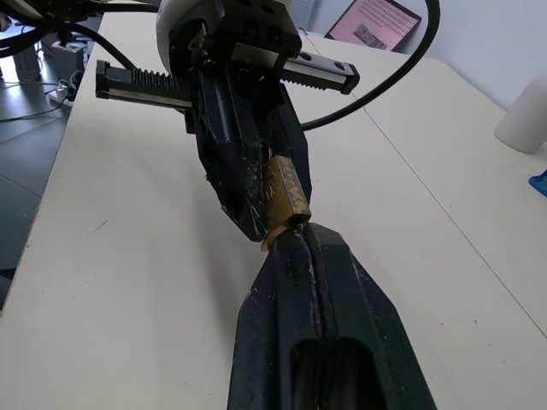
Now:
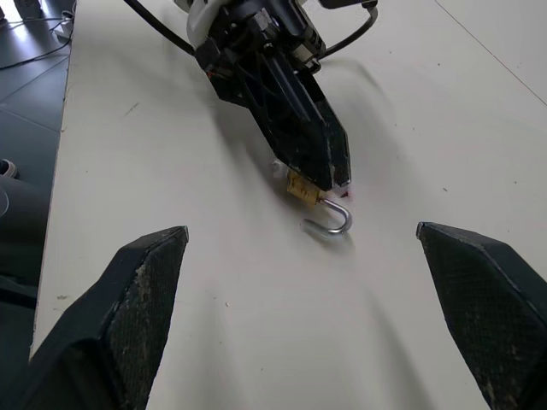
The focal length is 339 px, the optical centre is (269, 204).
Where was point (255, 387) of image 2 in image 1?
out of view
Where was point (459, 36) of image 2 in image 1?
[414, 168]
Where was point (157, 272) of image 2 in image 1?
on the gripper
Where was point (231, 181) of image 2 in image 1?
[200, 299]
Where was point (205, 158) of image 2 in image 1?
[178, 273]
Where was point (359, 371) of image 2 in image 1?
out of view
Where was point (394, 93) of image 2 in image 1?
[356, 219]
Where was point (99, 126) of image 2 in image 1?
[81, 232]
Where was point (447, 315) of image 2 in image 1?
on the gripper
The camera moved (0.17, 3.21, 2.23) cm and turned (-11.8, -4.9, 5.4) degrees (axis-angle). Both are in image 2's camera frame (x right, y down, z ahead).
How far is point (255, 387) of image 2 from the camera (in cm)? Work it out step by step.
Match in image 1: out of view, so can't triangulate
Estimated depth ≈ 14.3 cm
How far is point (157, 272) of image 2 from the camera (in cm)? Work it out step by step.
Match in image 1: it moves with the camera, so can't triangulate
Estimated depth ≈ 7.9 cm
